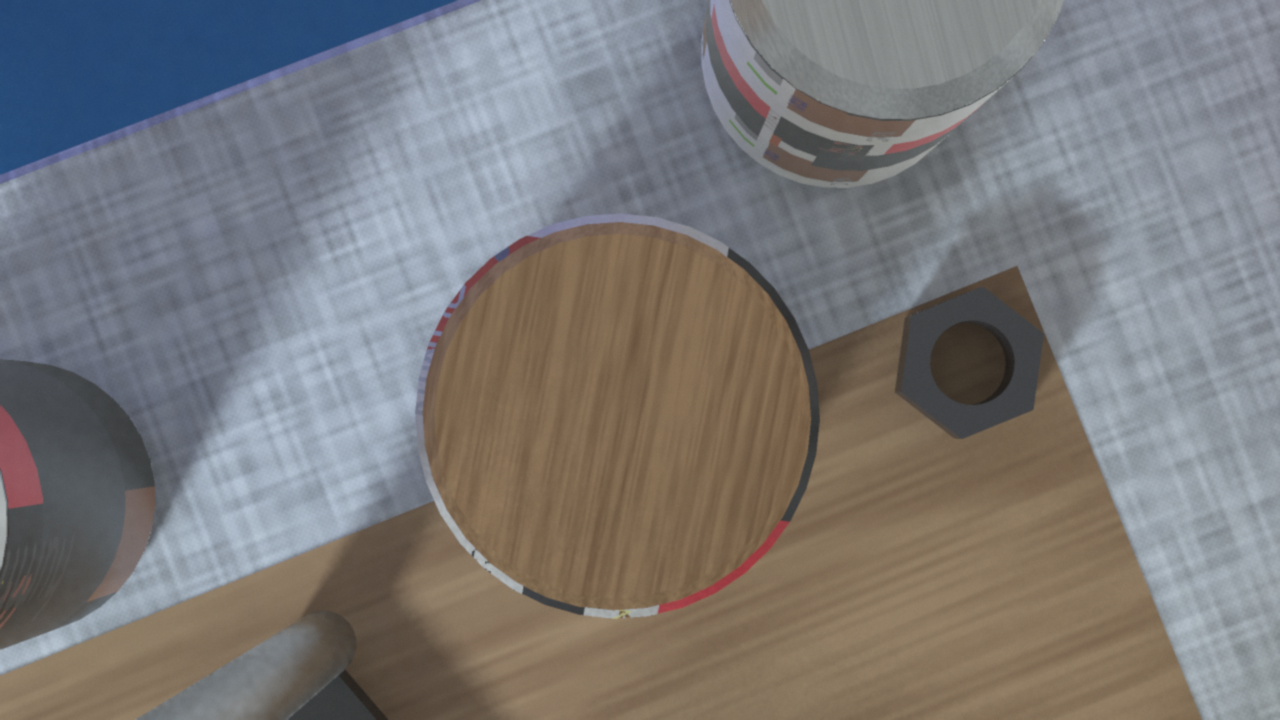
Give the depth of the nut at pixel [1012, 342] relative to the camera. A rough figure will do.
21 inches
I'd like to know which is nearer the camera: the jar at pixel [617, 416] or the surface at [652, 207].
the jar at pixel [617, 416]
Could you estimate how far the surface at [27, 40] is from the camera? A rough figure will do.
51 inches
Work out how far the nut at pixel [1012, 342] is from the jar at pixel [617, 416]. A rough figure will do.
5 inches
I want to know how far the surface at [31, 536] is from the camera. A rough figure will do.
17 inches
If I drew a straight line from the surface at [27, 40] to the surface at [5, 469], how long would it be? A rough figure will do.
36 inches
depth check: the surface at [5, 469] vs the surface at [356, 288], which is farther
the surface at [356, 288]
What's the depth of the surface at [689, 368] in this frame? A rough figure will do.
17 inches
